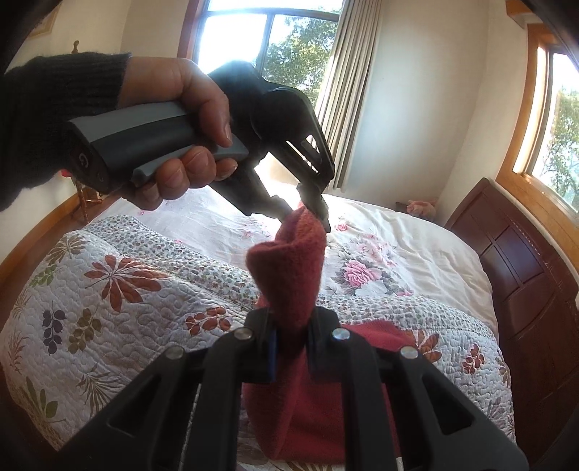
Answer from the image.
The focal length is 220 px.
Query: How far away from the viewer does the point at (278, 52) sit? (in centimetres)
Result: 139.2 centimetres
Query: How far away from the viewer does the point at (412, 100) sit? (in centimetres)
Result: 130.4 centimetres
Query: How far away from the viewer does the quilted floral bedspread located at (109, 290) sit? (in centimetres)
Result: 29.7 centimetres
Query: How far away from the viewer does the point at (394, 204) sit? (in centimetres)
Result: 185.9 centimetres
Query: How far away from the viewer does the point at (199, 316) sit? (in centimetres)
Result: 33.7 centimetres
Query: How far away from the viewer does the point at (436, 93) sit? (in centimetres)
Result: 121.3 centimetres
